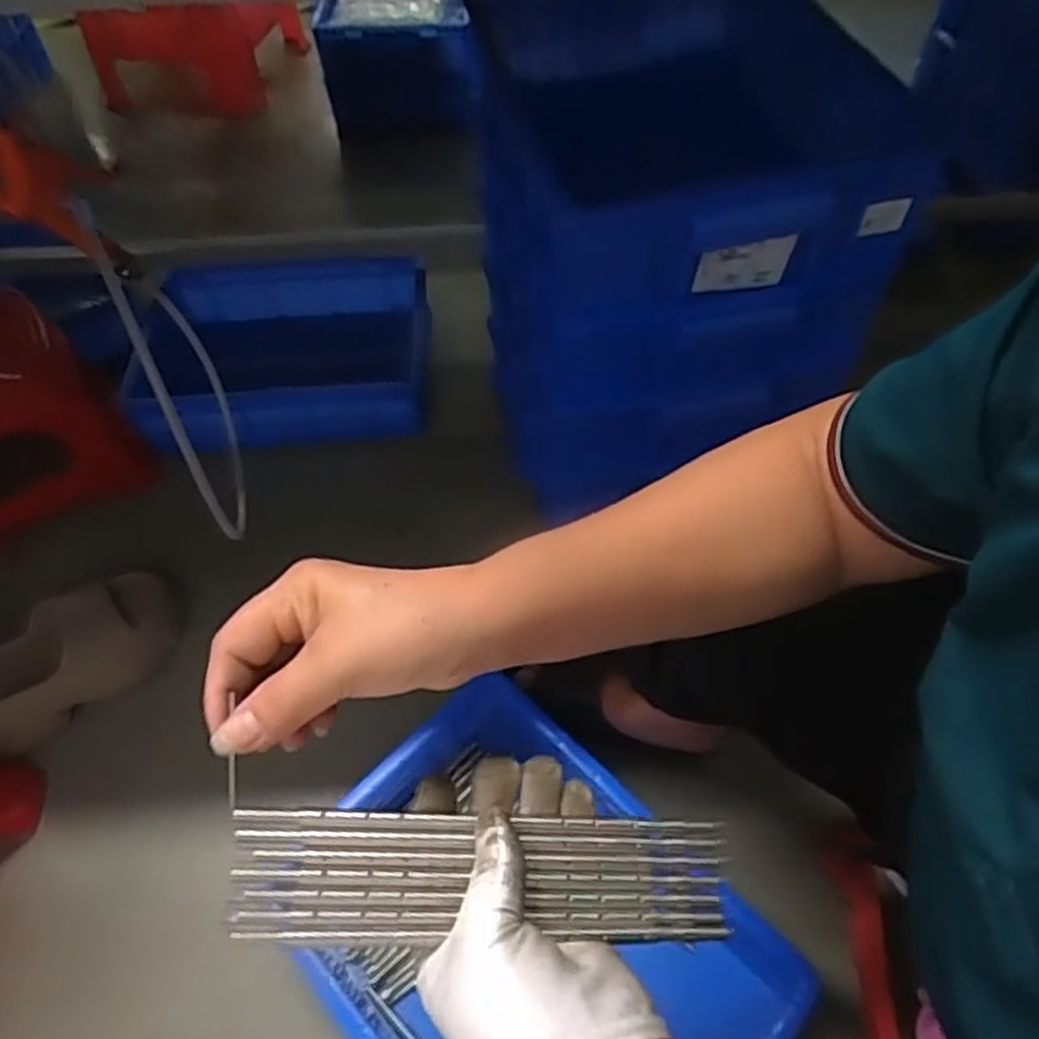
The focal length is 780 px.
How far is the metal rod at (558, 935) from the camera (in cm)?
32.5
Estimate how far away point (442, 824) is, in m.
0.350
